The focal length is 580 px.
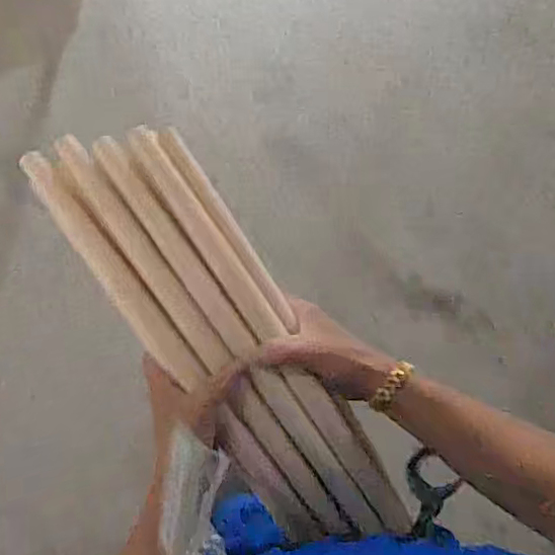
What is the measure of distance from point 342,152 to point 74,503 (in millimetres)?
1242

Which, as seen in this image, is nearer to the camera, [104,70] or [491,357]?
[491,357]

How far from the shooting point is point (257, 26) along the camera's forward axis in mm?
1810

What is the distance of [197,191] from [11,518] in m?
1.382

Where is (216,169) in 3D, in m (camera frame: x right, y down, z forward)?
(-0.196, -0.344, 1.848)

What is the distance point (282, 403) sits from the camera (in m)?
0.510

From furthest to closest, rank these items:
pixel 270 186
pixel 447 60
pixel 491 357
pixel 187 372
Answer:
pixel 270 186 → pixel 447 60 → pixel 491 357 → pixel 187 372

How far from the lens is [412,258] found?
5.208ft

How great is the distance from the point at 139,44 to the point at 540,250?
4.468ft

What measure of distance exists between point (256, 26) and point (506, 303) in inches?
44.13

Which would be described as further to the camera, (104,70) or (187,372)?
(104,70)

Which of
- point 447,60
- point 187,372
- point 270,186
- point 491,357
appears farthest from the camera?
point 270,186

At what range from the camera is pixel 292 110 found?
5.763 feet

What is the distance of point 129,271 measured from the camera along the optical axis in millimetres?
511

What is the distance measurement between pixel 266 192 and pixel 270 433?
1391 mm

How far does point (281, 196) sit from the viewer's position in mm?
1829

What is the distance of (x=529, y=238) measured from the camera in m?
1.628

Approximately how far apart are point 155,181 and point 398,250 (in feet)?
3.988

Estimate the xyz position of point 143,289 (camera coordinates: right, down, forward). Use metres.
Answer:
(-0.119, 0.010, 0.512)

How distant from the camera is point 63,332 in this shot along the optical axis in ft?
5.454

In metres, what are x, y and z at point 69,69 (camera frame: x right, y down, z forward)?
(-0.644, -0.644, 1.793)

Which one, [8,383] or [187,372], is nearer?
[187,372]

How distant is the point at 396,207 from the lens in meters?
1.613
